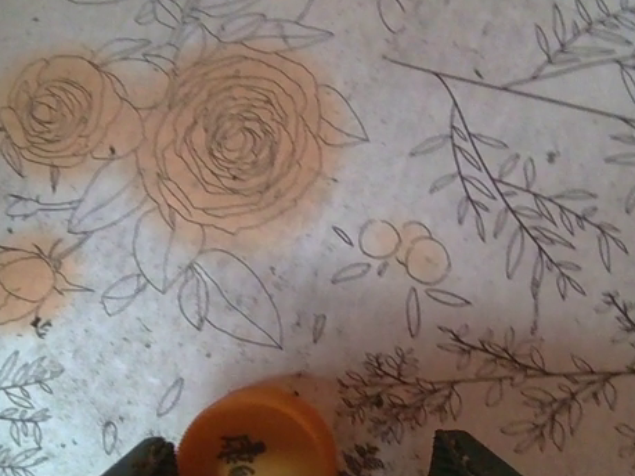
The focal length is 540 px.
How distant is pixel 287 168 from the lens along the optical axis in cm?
11.5

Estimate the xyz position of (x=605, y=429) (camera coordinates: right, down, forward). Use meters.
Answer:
(0.055, 0.036, 0.102)

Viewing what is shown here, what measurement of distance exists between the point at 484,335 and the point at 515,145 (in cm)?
3.9

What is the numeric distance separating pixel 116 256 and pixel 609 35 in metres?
0.113

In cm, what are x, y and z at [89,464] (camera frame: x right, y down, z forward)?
(-4.7, 4.7, 10.6)

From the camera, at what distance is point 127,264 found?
113 millimetres

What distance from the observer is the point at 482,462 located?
76 mm

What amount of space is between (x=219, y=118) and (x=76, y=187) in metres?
0.035

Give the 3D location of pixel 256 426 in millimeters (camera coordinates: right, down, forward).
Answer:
(-11, 34, 93)

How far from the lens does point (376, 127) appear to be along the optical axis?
0.379 feet

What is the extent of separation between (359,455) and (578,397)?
0.144 ft

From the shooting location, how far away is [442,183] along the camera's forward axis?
0.369ft

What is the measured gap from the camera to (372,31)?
120 mm

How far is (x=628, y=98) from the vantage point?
114 mm

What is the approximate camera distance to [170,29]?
0.123 meters

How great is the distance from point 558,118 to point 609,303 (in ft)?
0.127

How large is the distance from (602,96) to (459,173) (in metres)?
0.033

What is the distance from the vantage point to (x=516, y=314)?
4.20 inches
